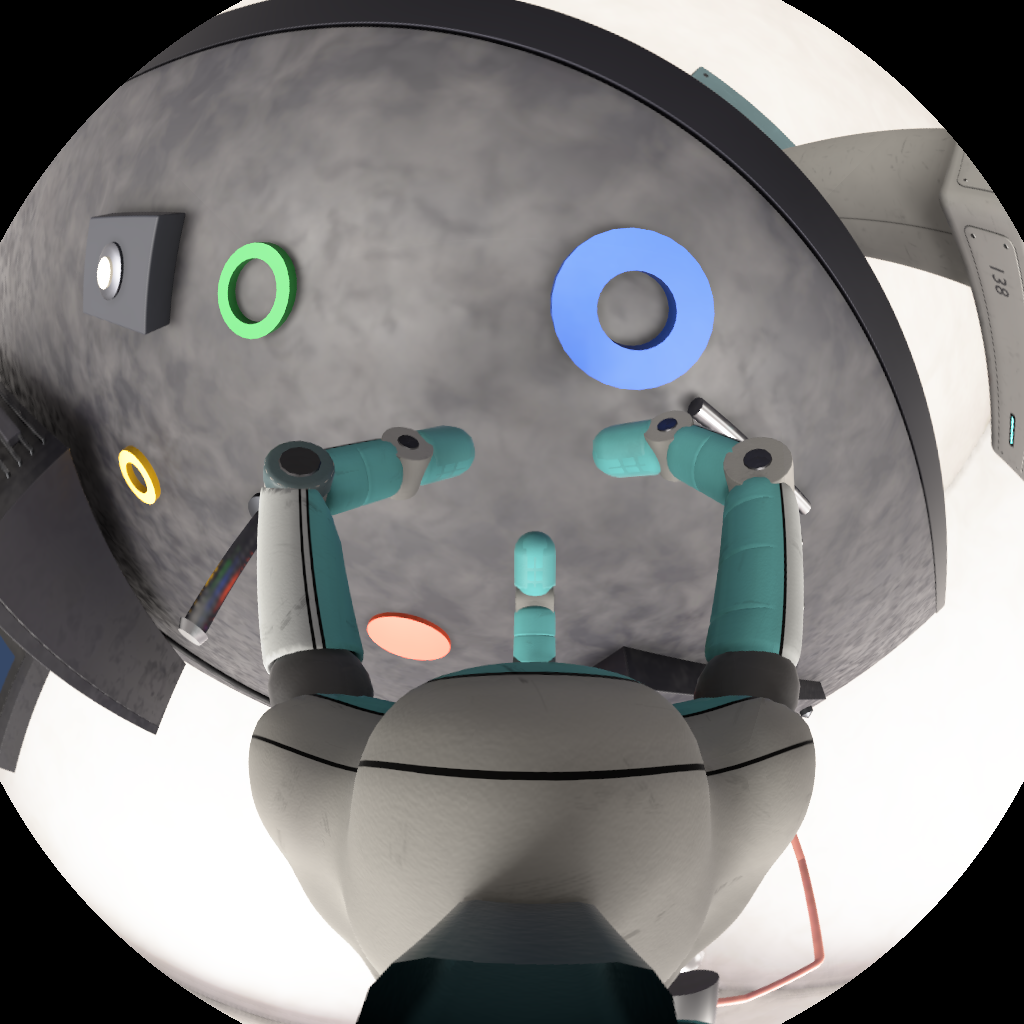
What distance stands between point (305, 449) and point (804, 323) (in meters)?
0.275

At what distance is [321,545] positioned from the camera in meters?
0.073

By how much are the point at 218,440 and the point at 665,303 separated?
0.341m

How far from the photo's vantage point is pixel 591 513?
0.251m

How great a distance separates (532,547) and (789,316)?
217mm

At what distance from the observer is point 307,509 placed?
77 millimetres

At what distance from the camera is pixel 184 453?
0.223 meters

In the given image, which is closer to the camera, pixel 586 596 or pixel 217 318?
pixel 217 318

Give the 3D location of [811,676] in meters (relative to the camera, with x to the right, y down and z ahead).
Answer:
(0.695, 0.382, 0.532)

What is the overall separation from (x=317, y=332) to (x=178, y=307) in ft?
0.461

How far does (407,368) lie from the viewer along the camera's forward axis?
187 mm

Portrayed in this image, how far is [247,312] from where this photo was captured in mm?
155

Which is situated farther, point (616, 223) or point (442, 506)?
point (442, 506)

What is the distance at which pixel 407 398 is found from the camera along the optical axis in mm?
199

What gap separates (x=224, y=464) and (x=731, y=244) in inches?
15.89

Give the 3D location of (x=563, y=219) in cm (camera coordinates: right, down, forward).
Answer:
(2.6, -14.7, 13.1)

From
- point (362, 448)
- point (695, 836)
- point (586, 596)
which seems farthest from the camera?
point (586, 596)

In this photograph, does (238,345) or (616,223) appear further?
(238,345)

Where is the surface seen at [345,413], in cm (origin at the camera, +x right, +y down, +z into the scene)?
(-11.0, -6.5, 20.6)

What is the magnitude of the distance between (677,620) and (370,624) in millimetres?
342

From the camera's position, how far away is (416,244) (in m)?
0.141

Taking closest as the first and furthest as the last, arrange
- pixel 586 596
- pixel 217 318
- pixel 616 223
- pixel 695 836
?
pixel 695 836 < pixel 616 223 < pixel 217 318 < pixel 586 596

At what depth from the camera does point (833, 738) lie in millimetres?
1255
